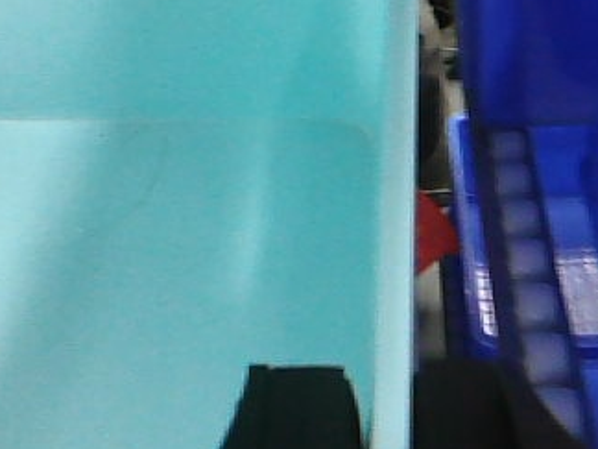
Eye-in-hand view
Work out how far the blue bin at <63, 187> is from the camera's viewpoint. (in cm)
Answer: Estimated at 23.8 cm.
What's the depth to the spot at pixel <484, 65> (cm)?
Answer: Maybe 57.8 cm.
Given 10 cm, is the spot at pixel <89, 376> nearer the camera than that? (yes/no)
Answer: No
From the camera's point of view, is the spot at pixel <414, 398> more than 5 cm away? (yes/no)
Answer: Yes
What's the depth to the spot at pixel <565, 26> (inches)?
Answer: Looks like 21.5 in.
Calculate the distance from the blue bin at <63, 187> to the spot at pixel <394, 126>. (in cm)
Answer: It comes to 10.3 cm.
